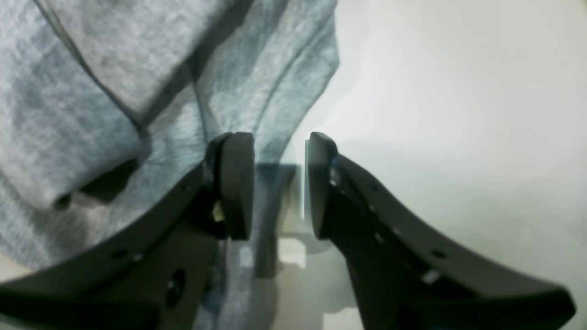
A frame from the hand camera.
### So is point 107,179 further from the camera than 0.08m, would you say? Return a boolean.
true

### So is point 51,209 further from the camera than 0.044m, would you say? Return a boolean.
true

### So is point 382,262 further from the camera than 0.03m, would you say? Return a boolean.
true

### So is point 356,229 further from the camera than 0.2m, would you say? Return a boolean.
false

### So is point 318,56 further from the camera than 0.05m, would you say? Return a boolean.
true

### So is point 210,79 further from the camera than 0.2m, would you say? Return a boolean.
false

